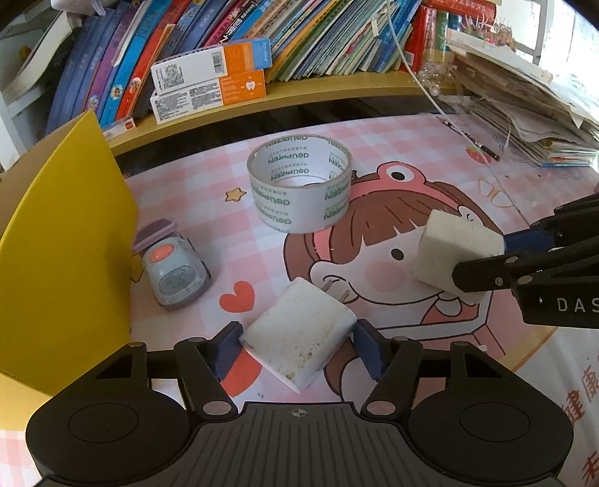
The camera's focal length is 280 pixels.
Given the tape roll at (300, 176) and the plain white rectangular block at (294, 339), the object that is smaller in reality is the plain white rectangular block.
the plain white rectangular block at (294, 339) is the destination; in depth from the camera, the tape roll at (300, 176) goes closer
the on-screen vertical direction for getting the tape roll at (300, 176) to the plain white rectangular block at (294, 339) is down
